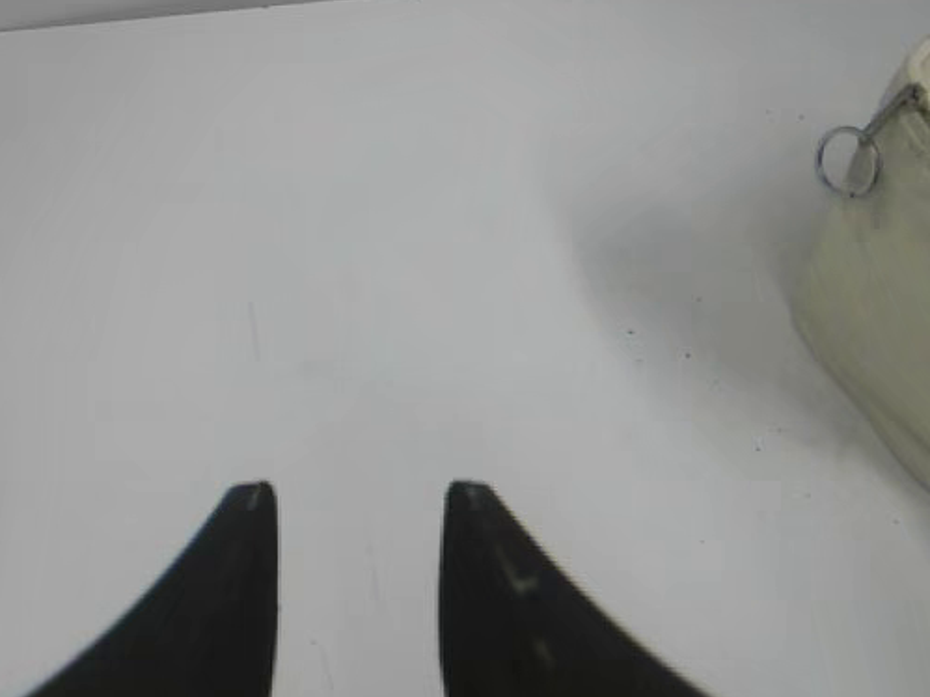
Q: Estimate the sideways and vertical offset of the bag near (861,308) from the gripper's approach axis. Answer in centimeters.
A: You'd move 22.1 cm right and 6.9 cm down.
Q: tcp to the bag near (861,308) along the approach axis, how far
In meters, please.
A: 0.269 m forward.
